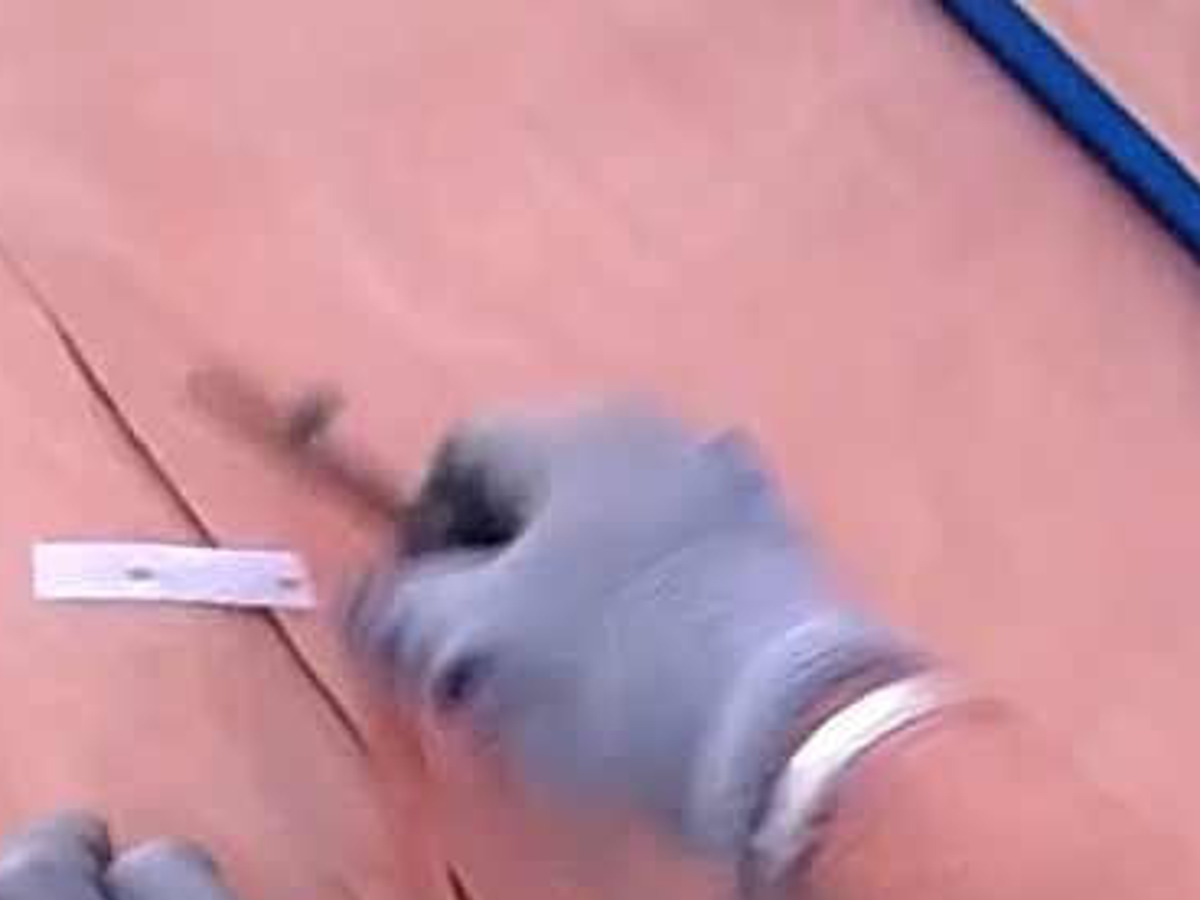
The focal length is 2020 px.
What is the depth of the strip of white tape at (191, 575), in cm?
44.4
